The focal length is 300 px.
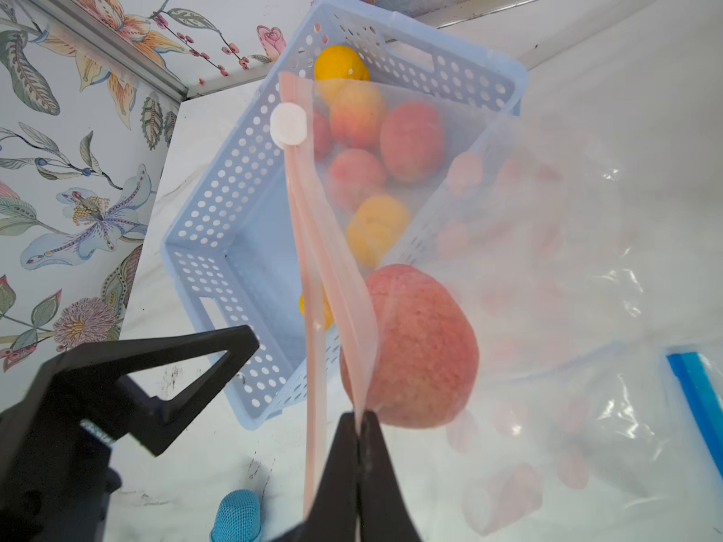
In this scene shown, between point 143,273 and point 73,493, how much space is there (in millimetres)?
500

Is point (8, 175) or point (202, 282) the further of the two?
point (8, 175)

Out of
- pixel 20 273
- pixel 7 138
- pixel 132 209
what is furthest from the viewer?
pixel 132 209

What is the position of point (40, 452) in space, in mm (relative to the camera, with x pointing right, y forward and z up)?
(-110, 104, -58)

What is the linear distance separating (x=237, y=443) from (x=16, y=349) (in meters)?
0.41

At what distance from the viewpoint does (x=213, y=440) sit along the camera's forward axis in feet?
1.26

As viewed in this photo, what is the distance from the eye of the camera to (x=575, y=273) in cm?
24.2

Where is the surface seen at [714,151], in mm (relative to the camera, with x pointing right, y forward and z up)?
(251, 217, 79)

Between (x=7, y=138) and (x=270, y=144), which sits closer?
(x=270, y=144)

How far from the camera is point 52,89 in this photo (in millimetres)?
457

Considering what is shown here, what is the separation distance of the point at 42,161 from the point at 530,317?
27.65 inches

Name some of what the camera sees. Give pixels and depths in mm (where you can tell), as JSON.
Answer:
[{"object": "white slider", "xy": [289, 124]}, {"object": "zip-top bag", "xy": [542, 262], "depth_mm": 252}, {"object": "blue basket", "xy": [213, 197], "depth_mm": 364}]

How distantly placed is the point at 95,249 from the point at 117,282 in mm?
69

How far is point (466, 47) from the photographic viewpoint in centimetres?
22.8

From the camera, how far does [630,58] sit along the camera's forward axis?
0.816 ft

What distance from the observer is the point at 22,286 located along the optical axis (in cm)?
46.0

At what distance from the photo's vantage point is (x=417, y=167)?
288 mm

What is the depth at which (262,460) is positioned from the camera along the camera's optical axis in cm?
34.5
